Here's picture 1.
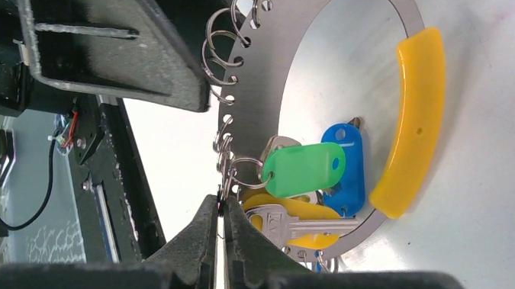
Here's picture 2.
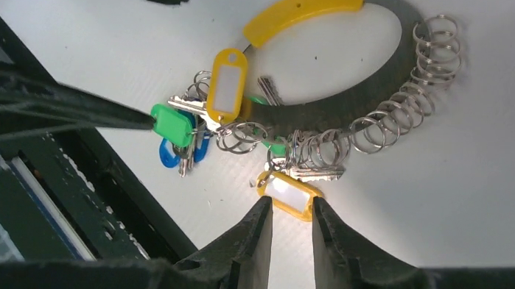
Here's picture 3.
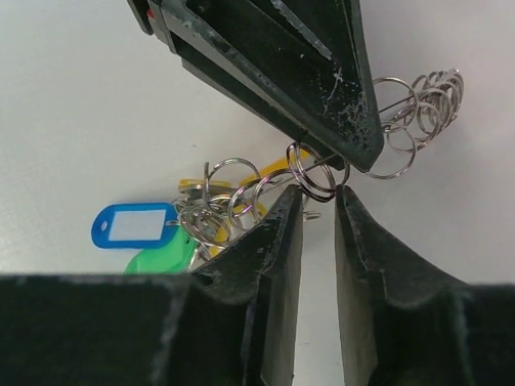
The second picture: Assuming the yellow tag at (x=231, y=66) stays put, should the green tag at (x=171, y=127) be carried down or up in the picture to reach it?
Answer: up
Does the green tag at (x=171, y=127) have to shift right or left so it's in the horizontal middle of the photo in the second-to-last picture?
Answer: right
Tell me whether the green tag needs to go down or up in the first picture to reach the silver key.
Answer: down
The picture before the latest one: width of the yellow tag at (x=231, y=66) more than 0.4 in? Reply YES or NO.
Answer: YES
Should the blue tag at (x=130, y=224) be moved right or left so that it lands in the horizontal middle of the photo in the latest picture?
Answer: right
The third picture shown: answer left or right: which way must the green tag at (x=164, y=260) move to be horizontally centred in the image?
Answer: right
